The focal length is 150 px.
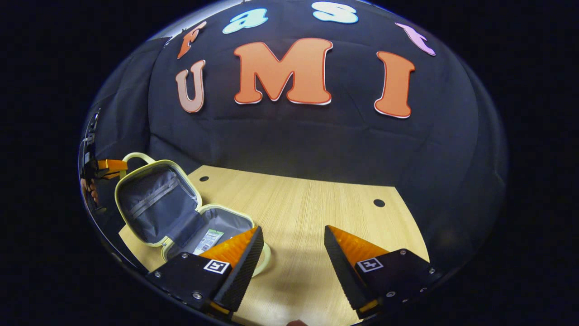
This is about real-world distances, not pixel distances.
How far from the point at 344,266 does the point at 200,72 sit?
817 millimetres

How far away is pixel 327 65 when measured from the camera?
0.357 m

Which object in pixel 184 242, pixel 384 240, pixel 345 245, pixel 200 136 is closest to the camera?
pixel 345 245

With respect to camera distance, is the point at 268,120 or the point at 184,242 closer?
the point at 184,242

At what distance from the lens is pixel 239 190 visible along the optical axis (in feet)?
1.918

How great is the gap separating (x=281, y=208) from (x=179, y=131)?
30.49 inches

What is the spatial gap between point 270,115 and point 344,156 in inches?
13.42

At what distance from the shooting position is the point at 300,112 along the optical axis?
48.5 centimetres

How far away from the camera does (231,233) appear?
371mm

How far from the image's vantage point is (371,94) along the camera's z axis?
15.02 inches

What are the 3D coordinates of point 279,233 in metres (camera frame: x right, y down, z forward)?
(-0.035, 0.225, 0.398)

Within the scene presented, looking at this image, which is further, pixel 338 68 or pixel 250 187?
pixel 250 187

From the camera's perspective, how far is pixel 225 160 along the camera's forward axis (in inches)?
27.87

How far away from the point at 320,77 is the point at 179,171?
0.609m

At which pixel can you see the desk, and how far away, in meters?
(307, 226), 0.423 meters

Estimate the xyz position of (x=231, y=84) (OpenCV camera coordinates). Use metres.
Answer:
(-0.236, -0.374, 0.455)

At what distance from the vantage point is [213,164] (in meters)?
0.750

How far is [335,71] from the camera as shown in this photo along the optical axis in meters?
0.365

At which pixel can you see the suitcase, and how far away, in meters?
(181, 213), 0.376 meters
